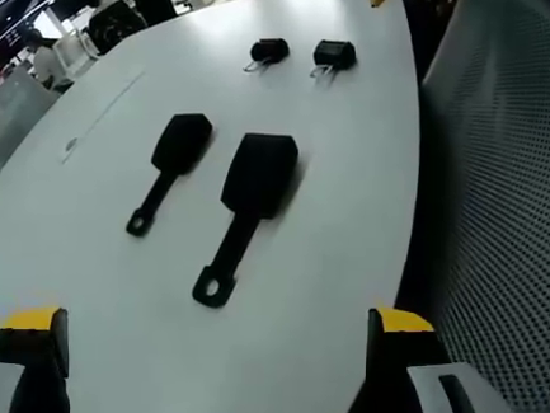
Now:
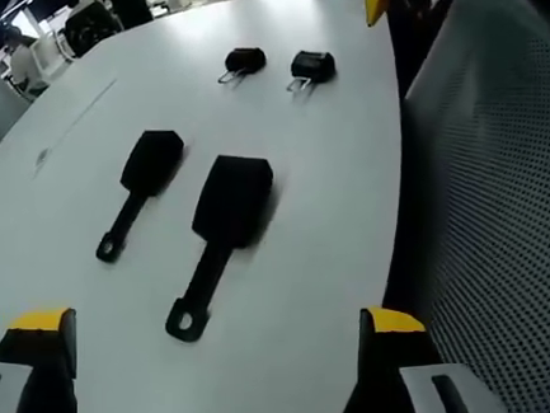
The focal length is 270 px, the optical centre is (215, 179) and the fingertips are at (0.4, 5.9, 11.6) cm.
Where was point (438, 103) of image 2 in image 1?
[453, 86]
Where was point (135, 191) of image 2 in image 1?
[165, 170]
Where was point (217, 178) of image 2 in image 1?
[245, 154]
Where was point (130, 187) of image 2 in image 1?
[160, 167]
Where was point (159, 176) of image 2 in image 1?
[189, 155]
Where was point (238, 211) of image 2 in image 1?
[265, 182]
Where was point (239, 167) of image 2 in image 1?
[265, 143]
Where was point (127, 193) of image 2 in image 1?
[158, 173]
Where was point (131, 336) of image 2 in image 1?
[157, 305]
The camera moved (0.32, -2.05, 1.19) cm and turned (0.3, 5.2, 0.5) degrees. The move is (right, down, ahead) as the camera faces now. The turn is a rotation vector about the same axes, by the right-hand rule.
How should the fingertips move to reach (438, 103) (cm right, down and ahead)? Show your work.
Same point in image 1: (453, 86)
Lens distortion: too large to triangulate
Depth ≈ 18.9 cm
Right of the camera ≈ 21.8 cm
Down from the camera ≈ -7.4 cm
Offset = (right, down, depth) - fingertips = (21.8, -7.4, 18.9) - (0.4, 5.9, 11.6) = (21.4, -13.3, 7.3) cm
Is that point where the fingertips would close? no
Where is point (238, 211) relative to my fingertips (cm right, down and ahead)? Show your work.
Same point in image 1: (265, 182)
Lens distortion: small
With the camera's turn undone = (265, 182) rotated by (-0.3, -5.2, -0.5) degrees = (240, 183)
Disparity in y = 183 - 211 = -28 px
Pixels from centre = 183 - 179 = 4 px
Depth = (focal length × move down - pixels from centre × move ahead) / disparity = (270 × (-2.05) - 4 × 1.19) / (-28) = (-553.5 - 4.76) / (-28) = -558.26 / (-28) = 19.9 cm
Right of the camera = (x - centre x) × depth / focal length = (238 - 215) × 19.9 / 270 = 1.7 cm
Down from the camera = (y - centre y) × depth / focal length = (211 - 179) × 19.9 / 270 = 2.4 cm
Offset = (right, down, depth) - fingertips = (1.7, 2.4, 19.9) - (0.4, 5.9, 11.6) = (1.3, -3.5, 8.3) cm
Is that point where the fingertips would close? no
